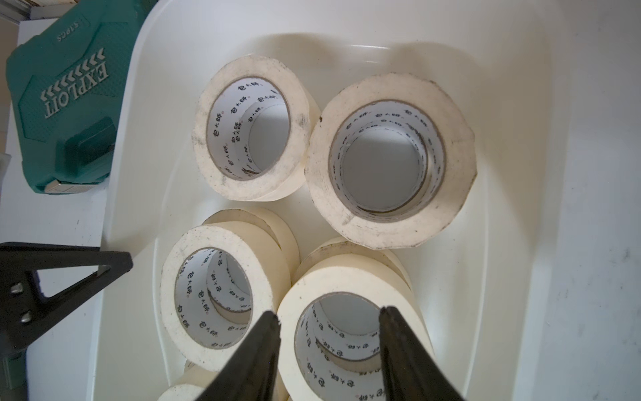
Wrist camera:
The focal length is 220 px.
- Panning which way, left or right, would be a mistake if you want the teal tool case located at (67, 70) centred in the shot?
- right
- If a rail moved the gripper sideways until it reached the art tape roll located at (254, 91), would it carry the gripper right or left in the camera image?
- left
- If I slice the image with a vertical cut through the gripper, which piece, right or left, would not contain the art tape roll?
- right
